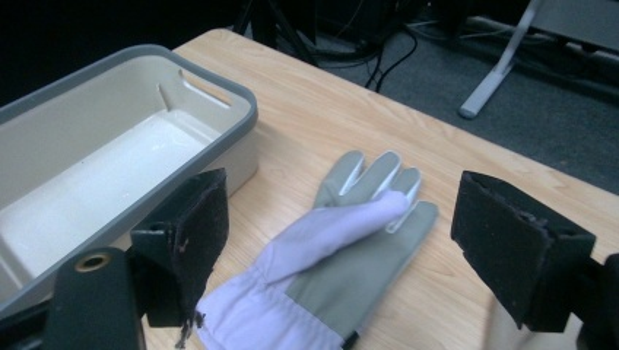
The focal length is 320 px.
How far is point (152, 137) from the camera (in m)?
0.389
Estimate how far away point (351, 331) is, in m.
0.231
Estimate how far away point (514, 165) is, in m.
0.364
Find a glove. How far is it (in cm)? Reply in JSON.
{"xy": [297, 304], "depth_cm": 23.9}
